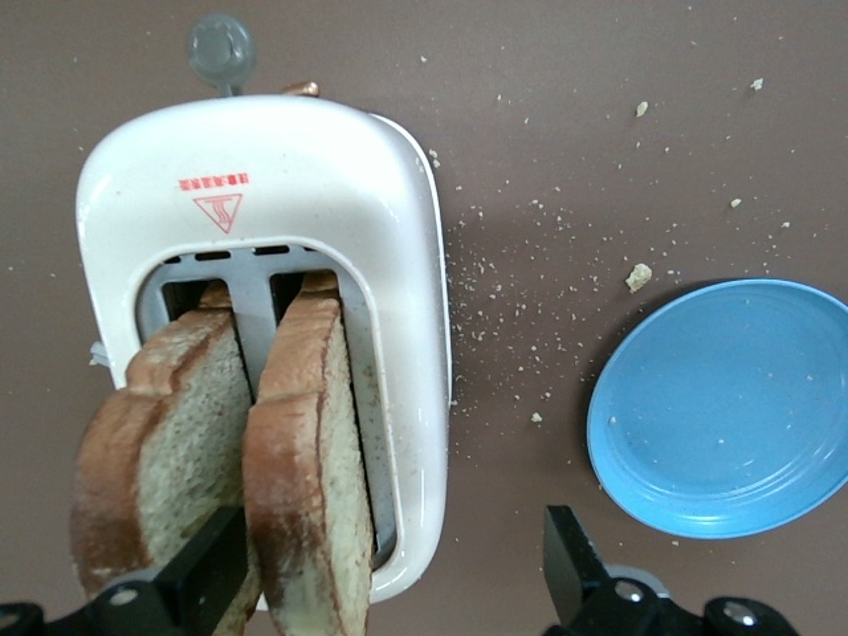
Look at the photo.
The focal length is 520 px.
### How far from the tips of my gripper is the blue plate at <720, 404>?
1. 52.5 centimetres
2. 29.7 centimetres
2

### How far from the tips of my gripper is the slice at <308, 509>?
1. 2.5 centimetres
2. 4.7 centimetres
2

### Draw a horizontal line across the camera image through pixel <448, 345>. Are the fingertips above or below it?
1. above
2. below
2

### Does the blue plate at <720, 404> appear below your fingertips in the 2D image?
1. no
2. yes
1

